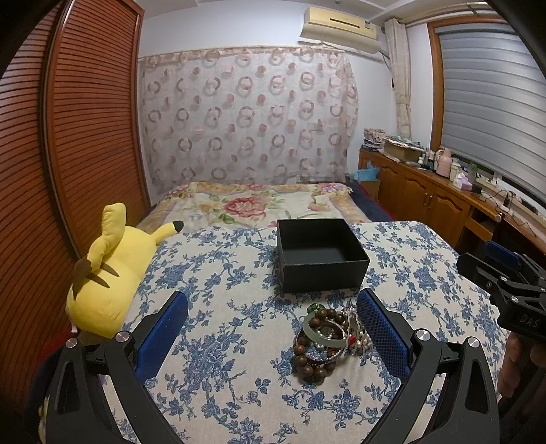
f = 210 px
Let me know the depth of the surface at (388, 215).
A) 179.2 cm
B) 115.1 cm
B
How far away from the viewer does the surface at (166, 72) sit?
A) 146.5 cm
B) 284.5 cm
A
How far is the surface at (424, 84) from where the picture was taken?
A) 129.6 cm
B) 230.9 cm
A
